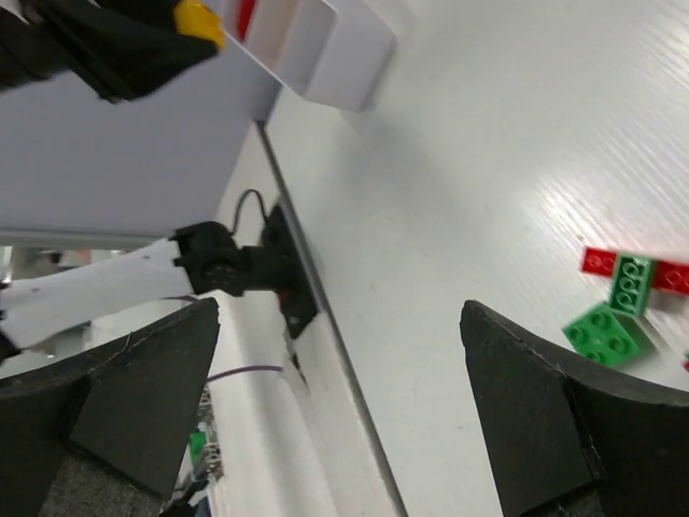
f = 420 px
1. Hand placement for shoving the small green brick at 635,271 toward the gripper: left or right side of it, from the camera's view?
Right.
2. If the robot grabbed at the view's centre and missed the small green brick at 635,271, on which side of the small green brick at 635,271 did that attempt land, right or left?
Left.
